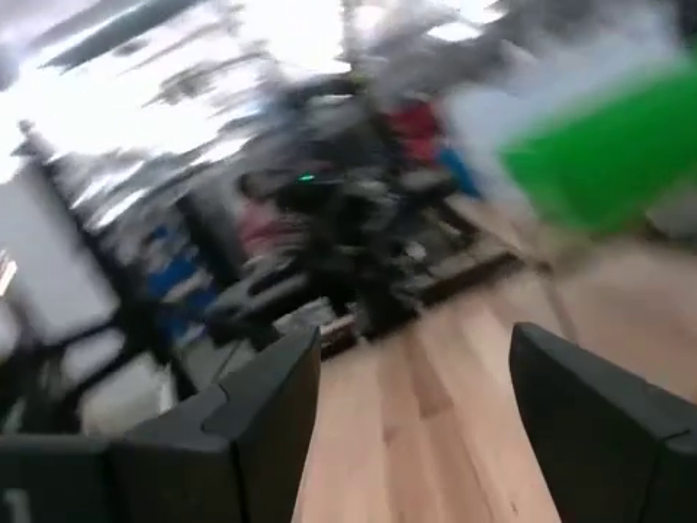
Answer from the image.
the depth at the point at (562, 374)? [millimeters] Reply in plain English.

The distance from the camera to the point at (562, 374) is 80 millimeters.

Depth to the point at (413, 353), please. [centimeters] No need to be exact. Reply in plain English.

From the lens, the point at (413, 353) is about 64 centimeters away.

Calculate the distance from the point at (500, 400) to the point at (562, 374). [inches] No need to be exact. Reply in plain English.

The real-world distance between the point at (500, 400) and the point at (562, 374) is approximately 16 inches.

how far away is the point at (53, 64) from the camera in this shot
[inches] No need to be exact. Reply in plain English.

The point at (53, 64) sits 109 inches from the camera.

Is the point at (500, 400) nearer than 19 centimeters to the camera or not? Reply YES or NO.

NO.

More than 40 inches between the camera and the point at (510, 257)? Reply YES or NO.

NO.

